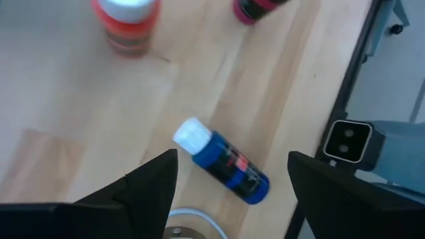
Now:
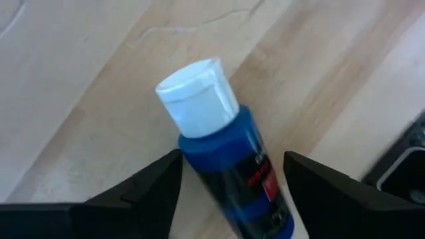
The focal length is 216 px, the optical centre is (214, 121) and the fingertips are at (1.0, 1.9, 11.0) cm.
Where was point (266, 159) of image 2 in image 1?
[233, 151]
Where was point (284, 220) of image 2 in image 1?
[259, 179]
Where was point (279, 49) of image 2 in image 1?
[231, 95]
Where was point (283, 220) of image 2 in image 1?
[258, 180]
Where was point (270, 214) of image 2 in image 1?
[247, 178]
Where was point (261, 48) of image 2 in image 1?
[223, 97]
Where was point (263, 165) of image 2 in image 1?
[232, 155]
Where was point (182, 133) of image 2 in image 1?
[190, 153]
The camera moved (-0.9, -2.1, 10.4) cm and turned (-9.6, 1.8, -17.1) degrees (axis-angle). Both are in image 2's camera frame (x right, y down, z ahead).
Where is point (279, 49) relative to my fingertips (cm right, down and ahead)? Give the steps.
Same point in image 1: (231, 95)
Lens distortion: small
Corrected for the turn = (231, 95) rotated by (9.6, -1.8, 17.1) degrees = (237, 63)
Shift in x = 237 - 279 = -42 px
Pixels from centre = 237 - 214 = 23 px
Depth = (focal length · move right - pixels from centre · move ahead) / shift = (216 · (-0.9) - 23 · 10.4) / (-42) = (-194.4 - 239.2) / (-42) = -433.6 / (-42) = 10.3 cm
Right of the camera = (x - centre x) · depth / focal length = (279 - 214) · 10.3 / 216 = 3.1 cm
Down from the camera = (y - centre y) · depth / focal length = (49 - 121) · 10.3 / 216 = -3.4 cm
From the fingertips = (right, down, depth) - fingertips = (3.1, -3.4, 10.3) - (1.0, 1.9, 11.0) = (2.1, -5.3, -0.7) cm
Would closing now pinch that exact spot? no
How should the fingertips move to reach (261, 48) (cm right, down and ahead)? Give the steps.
Same point in image 1: (223, 97)
Lens distortion: small
Corrected for the turn = (223, 97) rotated by (9.6, -1.8, 17.1) degrees = (229, 63)
Shift in x = 229 - 261 = -32 px
Pixels from centre = 229 - 214 = 15 px
Depth = (focal length · move right - pixels from centre · move ahead) / shift = (216 · (-0.9) - 15 · 10.4) / (-32) = (-194.4 - 156) / (-32) = -350.4 / (-32) = 10.9 cm
Right of the camera = (x - centre x) · depth / focal length = (261 - 214) · 10.9 / 216 = 2.4 cm
Down from the camera = (y - centre y) · depth / focal length = (48 - 121) · 10.9 / 216 = -3.7 cm
From the fingertips = (right, down, depth) - fingertips = (2.4, -3.7, 10.9) - (1.0, 1.9, 11.0) = (1.4, -5.6, -0.1) cm
Would closing now pinch that exact spot? no
